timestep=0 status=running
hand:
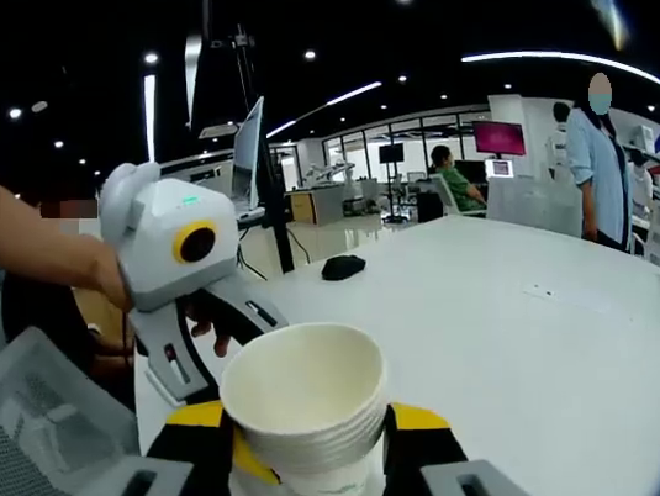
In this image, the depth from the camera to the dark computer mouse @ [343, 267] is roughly 0.5 metres.
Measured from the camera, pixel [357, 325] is 0.4 metres away.
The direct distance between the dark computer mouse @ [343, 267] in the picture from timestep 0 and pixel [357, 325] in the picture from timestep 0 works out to 0.2 metres.
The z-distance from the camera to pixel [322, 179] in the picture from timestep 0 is 5.3 metres.
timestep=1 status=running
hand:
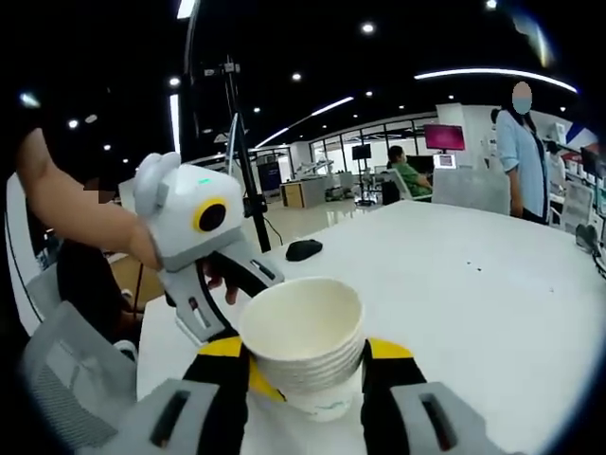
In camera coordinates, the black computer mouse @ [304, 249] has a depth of 0.5 metres.
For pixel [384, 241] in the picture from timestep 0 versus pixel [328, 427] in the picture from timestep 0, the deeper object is pixel [384, 241] in the picture from timestep 0.
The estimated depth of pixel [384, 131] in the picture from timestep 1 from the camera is 4.3 metres.
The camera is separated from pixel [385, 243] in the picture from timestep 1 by 0.5 metres.
